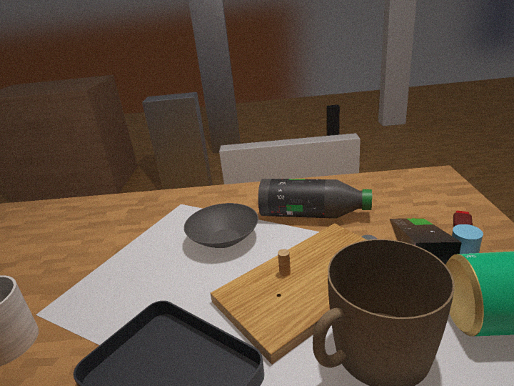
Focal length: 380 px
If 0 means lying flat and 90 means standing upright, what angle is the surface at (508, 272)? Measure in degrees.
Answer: 20
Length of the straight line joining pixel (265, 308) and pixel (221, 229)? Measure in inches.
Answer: 7.4
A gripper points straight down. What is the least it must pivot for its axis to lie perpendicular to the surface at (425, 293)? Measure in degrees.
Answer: 86
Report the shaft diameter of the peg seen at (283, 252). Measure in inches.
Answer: 0.5
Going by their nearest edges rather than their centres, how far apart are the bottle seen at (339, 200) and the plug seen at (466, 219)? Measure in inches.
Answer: 4.2
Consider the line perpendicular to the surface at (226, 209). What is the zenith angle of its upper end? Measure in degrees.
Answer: 51
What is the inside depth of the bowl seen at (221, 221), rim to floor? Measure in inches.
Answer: 1.1
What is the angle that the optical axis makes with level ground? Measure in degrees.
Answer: 28
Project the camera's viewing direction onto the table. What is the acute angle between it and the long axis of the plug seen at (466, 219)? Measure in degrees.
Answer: 27
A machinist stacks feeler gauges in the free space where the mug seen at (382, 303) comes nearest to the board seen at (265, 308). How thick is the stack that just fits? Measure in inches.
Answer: 0.4
